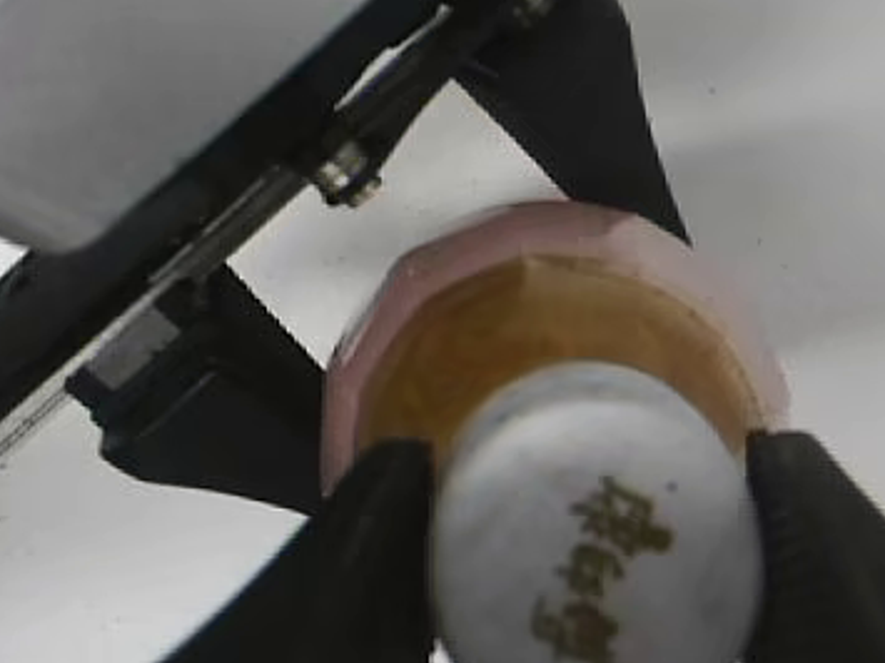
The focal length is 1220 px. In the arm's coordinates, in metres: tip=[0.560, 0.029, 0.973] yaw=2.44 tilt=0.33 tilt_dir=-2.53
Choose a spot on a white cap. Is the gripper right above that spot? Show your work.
White cap: at (594, 527)
Spot straight below the gripper: (592, 527)
Offset right in the image ≈ -0.002 m
Offset up in the image ≈ 0.005 m
Image right, in the arm's axes = (cos(yaw), sin(yaw)) = (cos(2.44), sin(2.44)) = (-0.764, 0.645)
Image up, in the arm's axes = (-sin(yaw), cos(yaw)) = (-0.645, -0.764)
Move = offset right · image right + offset up · image up = -0.002 · (-0.764, 0.645) + 0.005 · (-0.645, -0.764) = (-0.002, -0.005) m
Goal = tip + move = (0.560, 0.029) + (-0.002, -0.005) = (0.558, 0.024) m
Distance to move = √((-0.002)² + (-0.005)²) = 0.005 m
Lined up (within 0.02 m)? 0.005 < 0.02, so yes
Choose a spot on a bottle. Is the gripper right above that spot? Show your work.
Bottle: at (584, 380)
Spot straight below the gripper: (592, 527)
Offset right in the image ≈ -0.002 m
Offset up in the image ≈ 0.016 m
Image right, in the arm's axes = (cos(yaw), sin(yaw)) = (cos(2.44), sin(2.44)) = (-0.764, 0.645)
Image up, in the arm's axes = (-sin(yaw), cos(yaw)) = (-0.645, -0.764)
Move = offset right · image right + offset up · image up = -0.002 · (-0.764, 0.645) + 0.016 · (-0.645, -0.764) = (-0.009, -0.014) m
Goal = tip + move = (0.560, 0.029) + (-0.009, -0.014) = (0.551, 0.015) m
Distance to move = √((-0.009)² + (-0.014)²) = 0.017 m
Lined up (within 0.02 m)? 0.017 < 0.02, so yes
